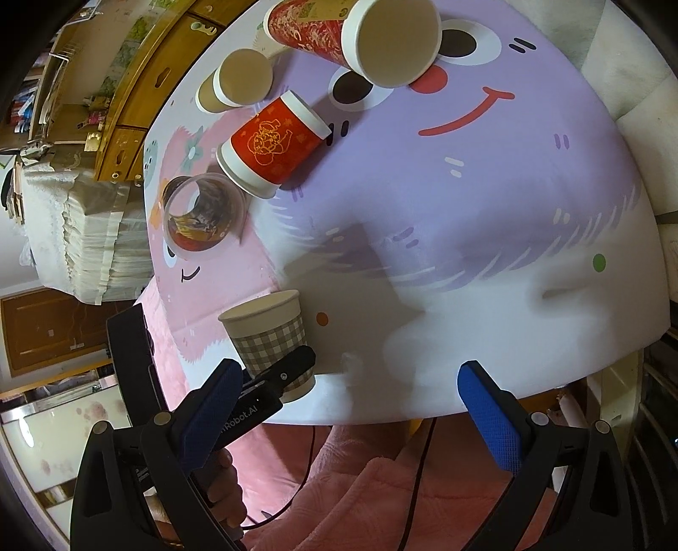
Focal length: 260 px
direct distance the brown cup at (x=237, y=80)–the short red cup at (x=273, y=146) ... 13.6 centimeters.
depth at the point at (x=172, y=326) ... 42.7 centimeters.
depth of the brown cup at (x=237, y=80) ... 19.7 centimeters.
